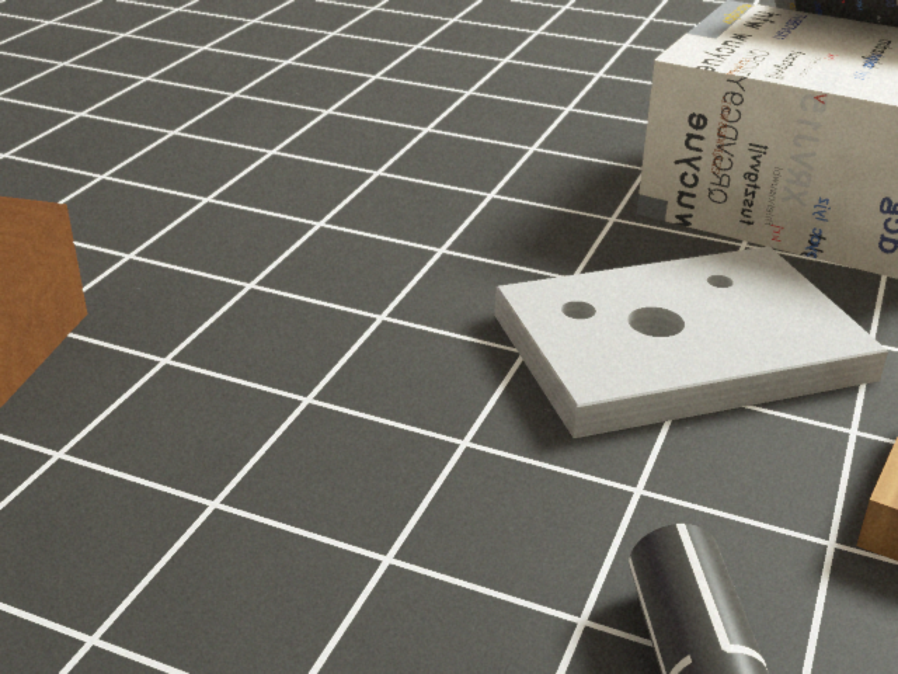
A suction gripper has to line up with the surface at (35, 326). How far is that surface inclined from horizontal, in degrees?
approx. 90 degrees
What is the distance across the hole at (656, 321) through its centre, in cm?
approx. 1.5 cm
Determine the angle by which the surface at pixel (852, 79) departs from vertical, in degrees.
approx. 90 degrees
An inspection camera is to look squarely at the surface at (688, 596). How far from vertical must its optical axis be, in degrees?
approx. 19 degrees
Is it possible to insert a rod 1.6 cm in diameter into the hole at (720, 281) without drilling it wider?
no
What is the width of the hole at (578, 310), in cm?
approx. 1.0 cm
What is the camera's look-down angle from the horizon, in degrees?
approx. 33 degrees
